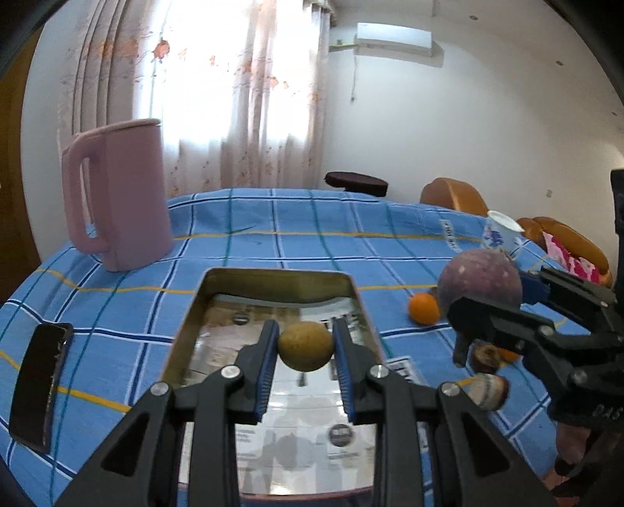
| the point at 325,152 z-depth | 2.45 meters |
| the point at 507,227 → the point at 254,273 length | 0.53 meters |
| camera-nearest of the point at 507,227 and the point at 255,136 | the point at 507,227 |
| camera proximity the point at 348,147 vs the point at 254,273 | the point at 254,273 |
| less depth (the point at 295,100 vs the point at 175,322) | the point at 175,322 |
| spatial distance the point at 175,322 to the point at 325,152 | 2.63 meters |
